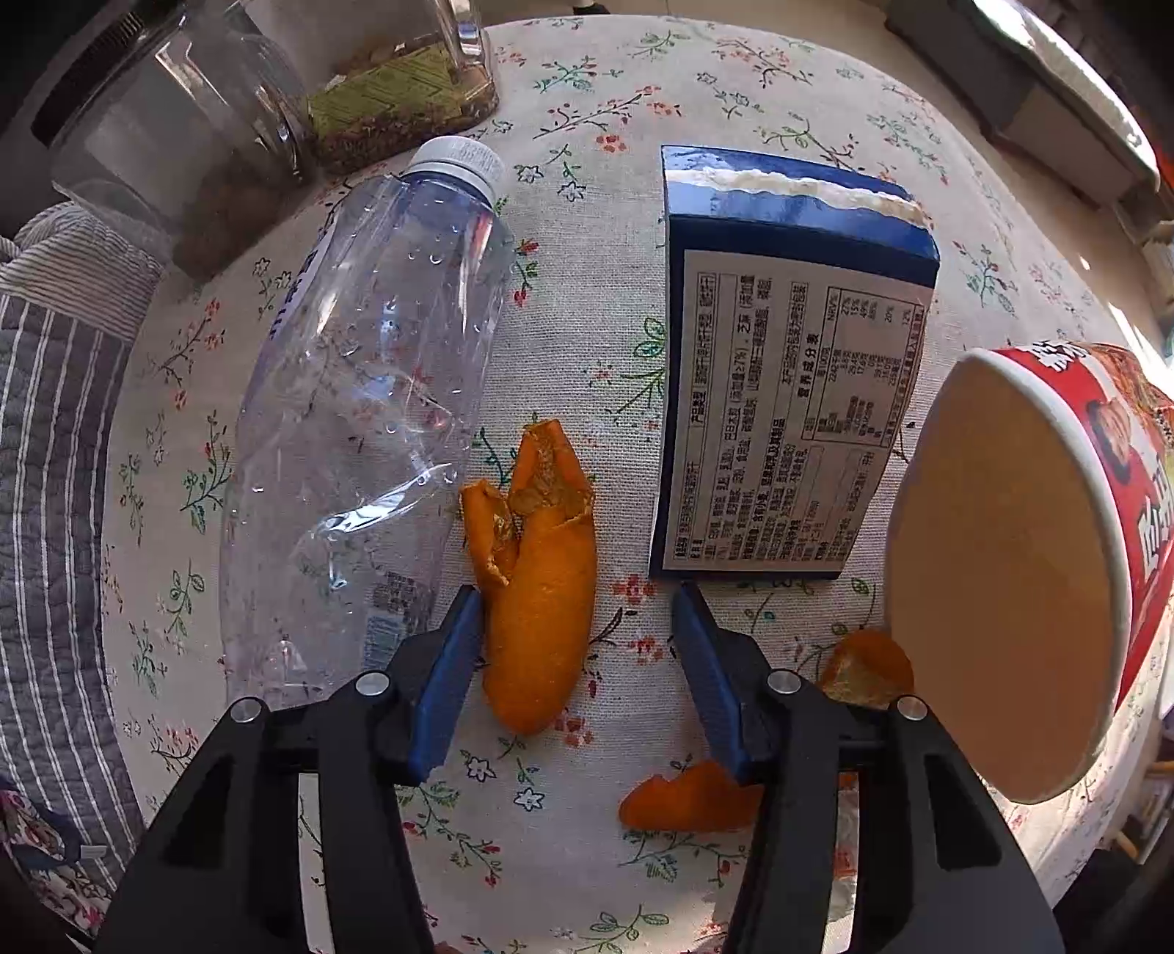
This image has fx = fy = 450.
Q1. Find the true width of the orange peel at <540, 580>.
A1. 2.8 cm

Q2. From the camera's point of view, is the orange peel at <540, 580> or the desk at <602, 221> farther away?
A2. the desk

